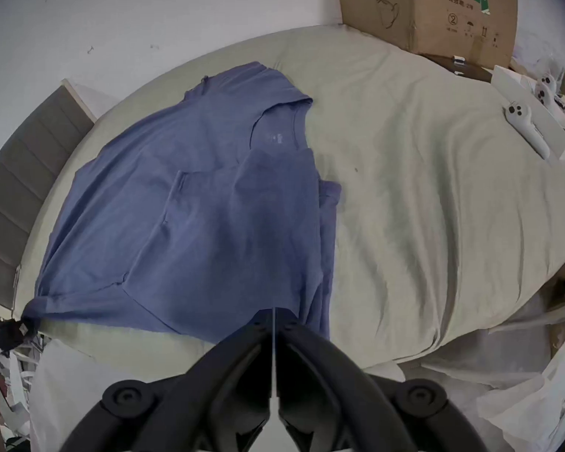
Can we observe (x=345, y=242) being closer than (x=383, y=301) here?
No

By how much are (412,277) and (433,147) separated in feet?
0.545

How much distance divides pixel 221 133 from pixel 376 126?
8.73 inches

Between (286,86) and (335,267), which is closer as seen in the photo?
(335,267)

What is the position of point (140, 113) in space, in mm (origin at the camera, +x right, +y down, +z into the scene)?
(-440, -353, 492)

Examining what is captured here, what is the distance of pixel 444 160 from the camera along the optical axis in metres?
0.190

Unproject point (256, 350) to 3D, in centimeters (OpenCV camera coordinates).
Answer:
(-1.0, 5.0, 7.4)

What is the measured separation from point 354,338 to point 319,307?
3.7 centimetres

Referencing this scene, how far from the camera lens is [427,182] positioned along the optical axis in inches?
7.15

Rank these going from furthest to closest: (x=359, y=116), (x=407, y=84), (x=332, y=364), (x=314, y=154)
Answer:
(x=407, y=84)
(x=359, y=116)
(x=314, y=154)
(x=332, y=364)

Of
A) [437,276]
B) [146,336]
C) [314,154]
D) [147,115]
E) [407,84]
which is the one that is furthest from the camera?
[147,115]

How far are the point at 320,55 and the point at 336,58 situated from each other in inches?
1.81

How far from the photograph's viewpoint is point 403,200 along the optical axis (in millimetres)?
178

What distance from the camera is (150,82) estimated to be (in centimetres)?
76.1

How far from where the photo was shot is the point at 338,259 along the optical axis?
16.6 centimetres

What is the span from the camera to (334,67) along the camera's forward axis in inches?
13.90

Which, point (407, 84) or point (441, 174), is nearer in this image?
point (441, 174)

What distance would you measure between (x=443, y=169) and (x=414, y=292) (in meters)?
0.143

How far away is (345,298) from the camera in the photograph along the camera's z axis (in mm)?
151

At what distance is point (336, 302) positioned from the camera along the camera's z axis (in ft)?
0.494

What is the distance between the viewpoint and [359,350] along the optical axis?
132 mm

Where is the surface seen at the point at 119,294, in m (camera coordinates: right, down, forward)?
(-0.170, 0.073, 0.169)
